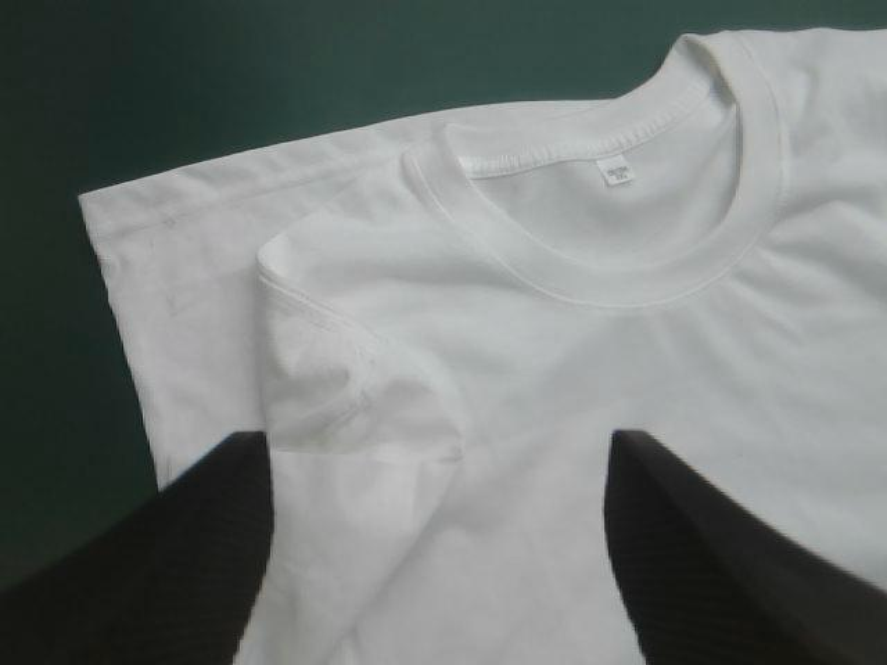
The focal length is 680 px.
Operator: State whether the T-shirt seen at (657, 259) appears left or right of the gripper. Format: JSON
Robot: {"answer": "right"}
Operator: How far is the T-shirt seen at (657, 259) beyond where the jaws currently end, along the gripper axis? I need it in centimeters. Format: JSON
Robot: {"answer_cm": 21.7}
